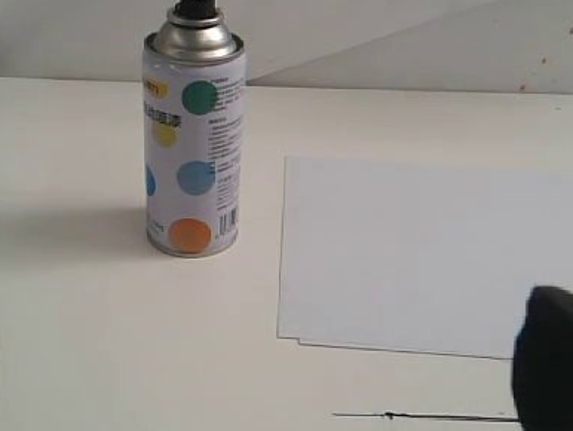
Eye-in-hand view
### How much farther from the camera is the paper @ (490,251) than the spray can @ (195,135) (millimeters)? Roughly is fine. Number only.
73

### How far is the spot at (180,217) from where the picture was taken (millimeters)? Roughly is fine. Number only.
445

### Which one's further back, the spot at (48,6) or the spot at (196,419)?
spot at (48,6)

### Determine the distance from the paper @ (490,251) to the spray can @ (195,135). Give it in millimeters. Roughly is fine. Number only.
211

